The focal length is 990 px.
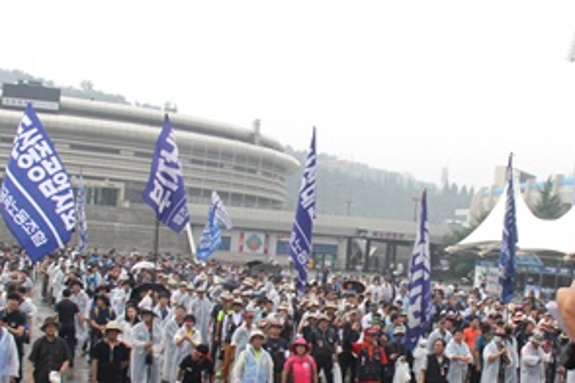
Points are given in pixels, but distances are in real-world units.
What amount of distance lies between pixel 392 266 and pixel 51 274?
98.9 feet

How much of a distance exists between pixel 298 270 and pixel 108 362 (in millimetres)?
5395

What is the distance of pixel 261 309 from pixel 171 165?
4.00m

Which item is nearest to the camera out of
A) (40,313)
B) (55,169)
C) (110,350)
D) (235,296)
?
(110,350)

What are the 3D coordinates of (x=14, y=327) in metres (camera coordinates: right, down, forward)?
(-3.82, 1.92, 14.17)

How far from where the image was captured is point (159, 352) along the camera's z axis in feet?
49.4

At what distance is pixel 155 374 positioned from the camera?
49.2 ft

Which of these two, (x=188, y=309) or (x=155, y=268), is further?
(x=155, y=268)

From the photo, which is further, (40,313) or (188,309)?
(40,313)

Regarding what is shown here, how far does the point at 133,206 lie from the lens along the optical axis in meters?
76.5

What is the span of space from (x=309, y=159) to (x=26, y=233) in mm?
5840

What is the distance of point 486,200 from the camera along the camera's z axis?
75.8 m

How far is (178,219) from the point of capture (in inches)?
822

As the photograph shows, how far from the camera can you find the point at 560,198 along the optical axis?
6386cm

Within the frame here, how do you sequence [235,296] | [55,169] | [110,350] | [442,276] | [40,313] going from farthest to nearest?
[442,276] → [40,313] → [235,296] → [55,169] → [110,350]

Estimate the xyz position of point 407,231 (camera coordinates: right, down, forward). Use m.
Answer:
(8.13, 2.70, 66.60)

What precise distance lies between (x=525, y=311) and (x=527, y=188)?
157 ft

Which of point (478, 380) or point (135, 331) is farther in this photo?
point (478, 380)

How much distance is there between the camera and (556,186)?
205 feet

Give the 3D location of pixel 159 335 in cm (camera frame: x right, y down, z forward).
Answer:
(-196, 221, 1526)

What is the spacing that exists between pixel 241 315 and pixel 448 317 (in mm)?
3868

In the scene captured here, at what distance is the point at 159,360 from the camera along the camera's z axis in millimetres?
15375

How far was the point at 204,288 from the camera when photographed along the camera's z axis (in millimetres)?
22702
